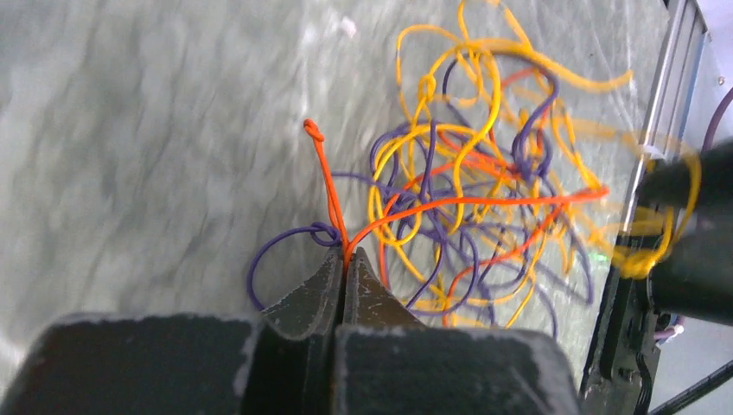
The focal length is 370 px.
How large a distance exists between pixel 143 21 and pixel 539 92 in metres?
0.22

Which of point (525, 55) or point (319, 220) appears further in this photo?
point (525, 55)

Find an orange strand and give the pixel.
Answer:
(328,186)

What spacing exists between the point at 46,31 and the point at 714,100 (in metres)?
0.61

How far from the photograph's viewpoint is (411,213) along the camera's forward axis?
174 millimetres

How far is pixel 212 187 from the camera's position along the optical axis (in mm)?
127

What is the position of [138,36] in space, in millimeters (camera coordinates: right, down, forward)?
(-69, -53, 113)

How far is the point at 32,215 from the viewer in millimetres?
100

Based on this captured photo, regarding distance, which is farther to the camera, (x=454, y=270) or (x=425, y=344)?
(x=454, y=270)

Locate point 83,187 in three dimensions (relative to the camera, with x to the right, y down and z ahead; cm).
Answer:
(-8.1, -0.7, 10.6)

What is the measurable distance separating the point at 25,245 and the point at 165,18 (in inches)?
3.05

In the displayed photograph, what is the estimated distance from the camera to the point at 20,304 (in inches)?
3.92

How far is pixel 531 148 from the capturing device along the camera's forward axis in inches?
8.97

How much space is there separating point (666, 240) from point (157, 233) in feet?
1.22

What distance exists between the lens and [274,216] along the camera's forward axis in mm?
139

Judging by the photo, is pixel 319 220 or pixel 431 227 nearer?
pixel 319 220

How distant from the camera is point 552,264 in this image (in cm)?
25.1

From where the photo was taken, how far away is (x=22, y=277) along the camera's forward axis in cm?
10.0
